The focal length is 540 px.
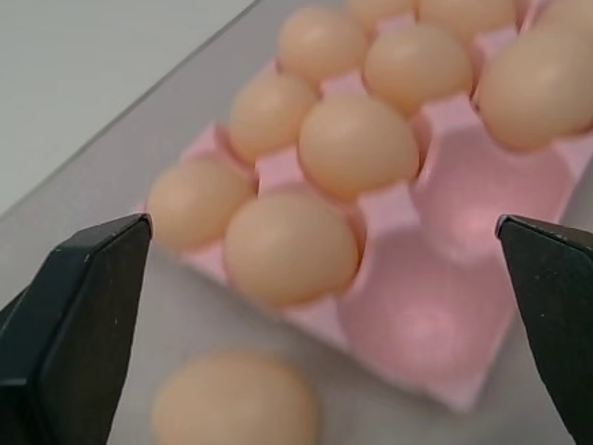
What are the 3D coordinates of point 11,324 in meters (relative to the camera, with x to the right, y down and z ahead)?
(-0.035, 0.013, 0.065)

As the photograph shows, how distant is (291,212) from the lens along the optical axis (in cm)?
16.1

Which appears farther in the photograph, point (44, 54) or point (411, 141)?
point (44, 54)

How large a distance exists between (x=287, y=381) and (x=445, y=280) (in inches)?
2.28

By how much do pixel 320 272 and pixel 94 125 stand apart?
0.186 meters

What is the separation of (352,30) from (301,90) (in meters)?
0.044

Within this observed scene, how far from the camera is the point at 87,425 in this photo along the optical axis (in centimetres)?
7.1

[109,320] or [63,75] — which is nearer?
[109,320]

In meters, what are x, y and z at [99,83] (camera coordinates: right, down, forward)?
(-0.118, -0.084, 0.313)

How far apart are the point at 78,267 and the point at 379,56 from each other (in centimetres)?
15.3

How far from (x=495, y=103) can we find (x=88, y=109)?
0.221m

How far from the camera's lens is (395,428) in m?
0.157

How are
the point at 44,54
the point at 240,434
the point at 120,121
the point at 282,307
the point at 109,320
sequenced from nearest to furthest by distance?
the point at 109,320 → the point at 240,434 → the point at 282,307 → the point at 120,121 → the point at 44,54

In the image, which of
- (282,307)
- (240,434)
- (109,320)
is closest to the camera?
(109,320)

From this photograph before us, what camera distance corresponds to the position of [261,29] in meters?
0.315

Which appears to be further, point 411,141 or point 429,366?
point 411,141

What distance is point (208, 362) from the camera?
0.485 feet

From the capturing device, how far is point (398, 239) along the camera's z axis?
0.539 ft

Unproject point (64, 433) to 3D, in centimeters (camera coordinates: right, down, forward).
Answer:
(-2.8, 2.6, 6.4)

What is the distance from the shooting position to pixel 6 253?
9.26 inches

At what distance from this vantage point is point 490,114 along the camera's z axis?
0.589ft

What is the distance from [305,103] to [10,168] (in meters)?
0.175

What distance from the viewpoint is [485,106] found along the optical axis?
18.2 cm
